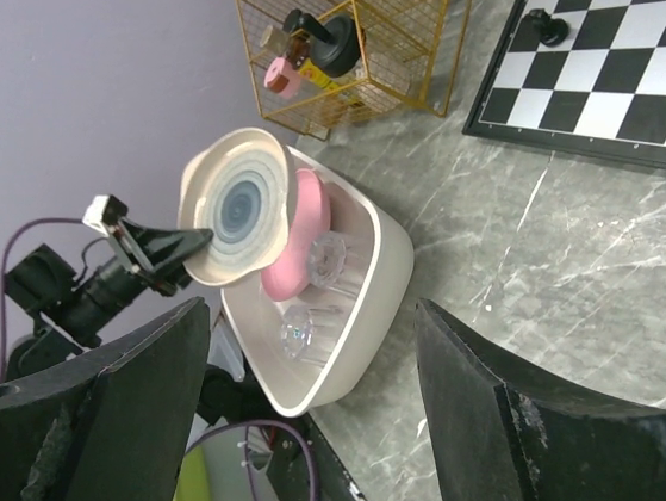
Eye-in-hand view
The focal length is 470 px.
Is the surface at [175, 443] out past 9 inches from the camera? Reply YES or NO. NO
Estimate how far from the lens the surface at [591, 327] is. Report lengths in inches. 14.3 inches
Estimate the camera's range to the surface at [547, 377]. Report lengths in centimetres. 8.5 centimetres
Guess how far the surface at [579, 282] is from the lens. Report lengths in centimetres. 37.7 centimetres
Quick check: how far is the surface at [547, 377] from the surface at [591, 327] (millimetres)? 323 millimetres
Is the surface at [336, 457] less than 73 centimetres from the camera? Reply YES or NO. YES
